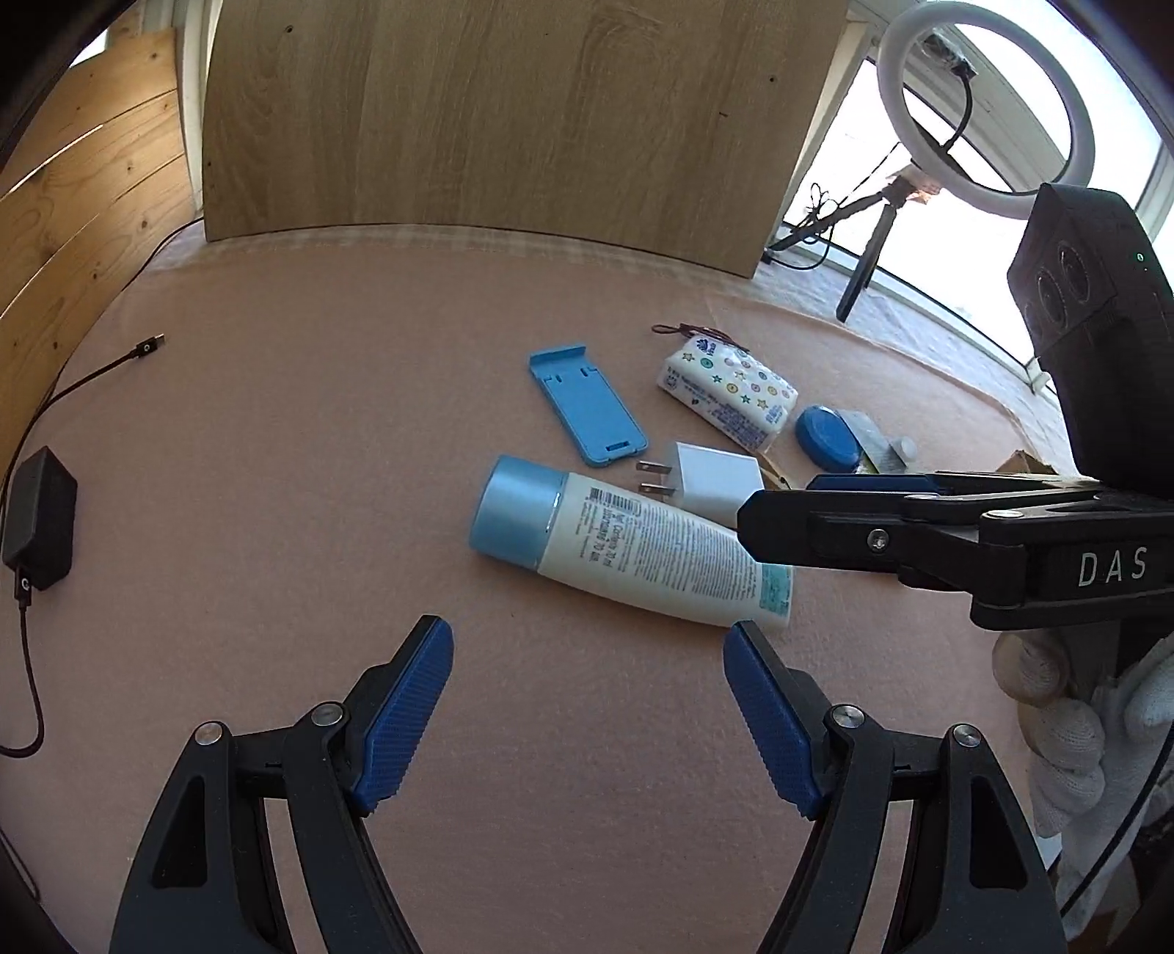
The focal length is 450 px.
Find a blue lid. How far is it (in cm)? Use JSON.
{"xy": [519, 498], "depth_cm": 16.9}
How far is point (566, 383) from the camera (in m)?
0.241
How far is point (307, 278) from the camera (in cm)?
25.5
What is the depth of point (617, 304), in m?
0.304
